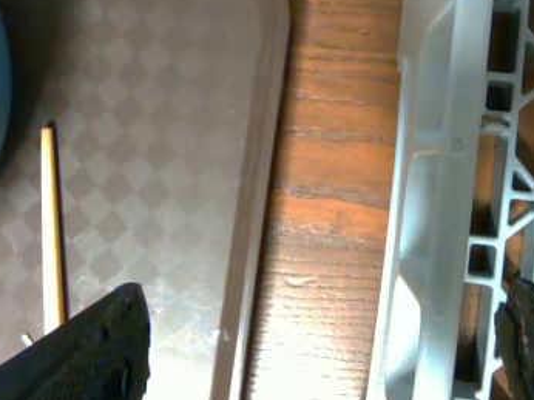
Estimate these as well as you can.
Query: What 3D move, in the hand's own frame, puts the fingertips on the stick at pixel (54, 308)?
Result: left: 11.9 cm, down: 9.2 cm, forward: 10.2 cm
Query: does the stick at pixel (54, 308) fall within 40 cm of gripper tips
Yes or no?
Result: yes
